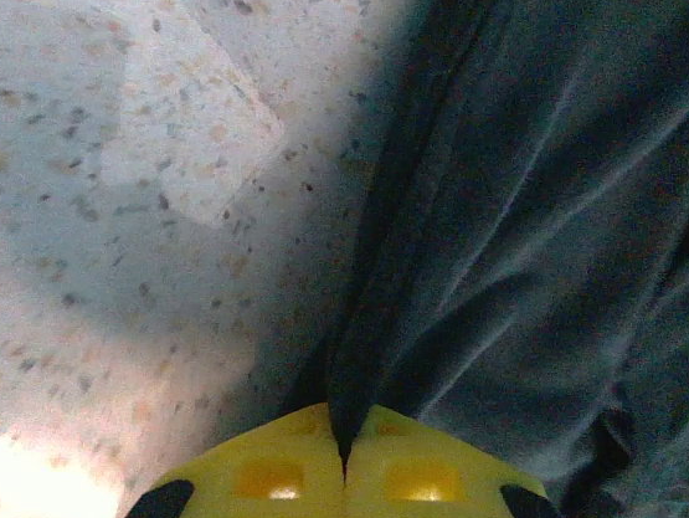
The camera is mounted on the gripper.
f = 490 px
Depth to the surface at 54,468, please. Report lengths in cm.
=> 9.3 cm
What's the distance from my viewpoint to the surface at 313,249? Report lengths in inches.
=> 4.3 in
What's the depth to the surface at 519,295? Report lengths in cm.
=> 14.3 cm
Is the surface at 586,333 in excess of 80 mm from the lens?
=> Yes
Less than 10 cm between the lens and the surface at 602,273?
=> No
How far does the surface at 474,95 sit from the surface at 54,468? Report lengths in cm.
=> 12.1 cm
